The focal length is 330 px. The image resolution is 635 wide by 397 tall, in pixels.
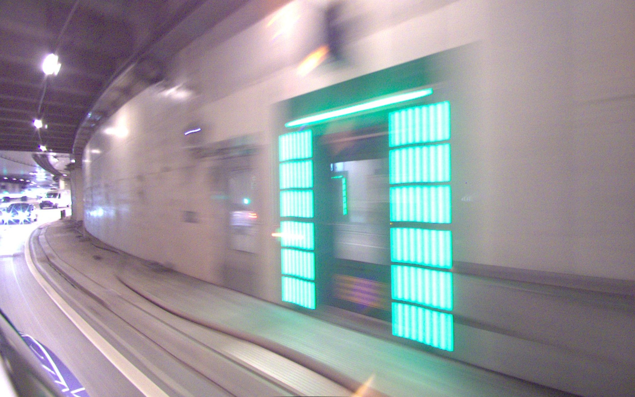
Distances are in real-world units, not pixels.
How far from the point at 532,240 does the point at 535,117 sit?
0.88m

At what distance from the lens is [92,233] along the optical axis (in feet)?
46.5

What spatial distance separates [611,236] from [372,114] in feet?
6.83

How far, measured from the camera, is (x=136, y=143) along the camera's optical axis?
8.31 metres

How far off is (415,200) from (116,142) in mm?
9707

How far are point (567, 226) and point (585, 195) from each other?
231 millimetres

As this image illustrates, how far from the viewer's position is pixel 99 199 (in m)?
12.3

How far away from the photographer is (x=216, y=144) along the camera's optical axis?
16.4ft

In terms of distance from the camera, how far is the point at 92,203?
14.0m

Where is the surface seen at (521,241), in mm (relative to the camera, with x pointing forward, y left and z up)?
(2475, -1565, -322)

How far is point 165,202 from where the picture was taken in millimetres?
6970

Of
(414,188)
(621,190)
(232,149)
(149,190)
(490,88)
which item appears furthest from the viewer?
(149,190)

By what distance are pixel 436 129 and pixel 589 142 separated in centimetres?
106

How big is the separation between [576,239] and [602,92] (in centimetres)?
95

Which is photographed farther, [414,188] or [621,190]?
[414,188]

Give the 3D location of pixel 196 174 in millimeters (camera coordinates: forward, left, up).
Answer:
(5885, 2072, 401)

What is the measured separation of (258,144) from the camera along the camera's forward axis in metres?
4.62

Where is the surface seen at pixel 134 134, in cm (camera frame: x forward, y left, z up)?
(831, 448, 154)

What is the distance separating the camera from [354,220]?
13.2ft

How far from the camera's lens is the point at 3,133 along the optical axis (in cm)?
1705

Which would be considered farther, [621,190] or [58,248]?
[58,248]

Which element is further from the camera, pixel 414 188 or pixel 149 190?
pixel 149 190

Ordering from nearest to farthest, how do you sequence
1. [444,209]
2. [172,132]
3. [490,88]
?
1. [490,88]
2. [444,209]
3. [172,132]
